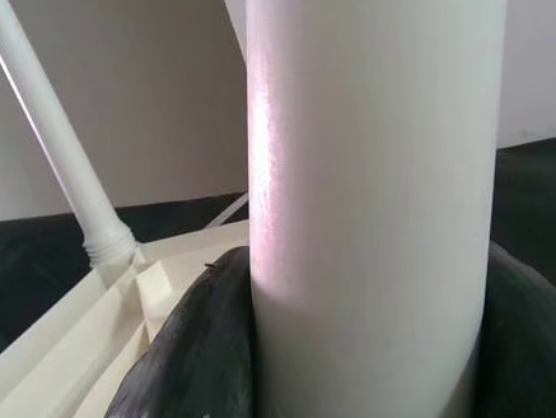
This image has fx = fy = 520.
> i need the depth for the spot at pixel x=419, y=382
0.065 meters.
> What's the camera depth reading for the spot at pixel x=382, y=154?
0.061 meters.
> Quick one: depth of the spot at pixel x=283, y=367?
0.071 meters.
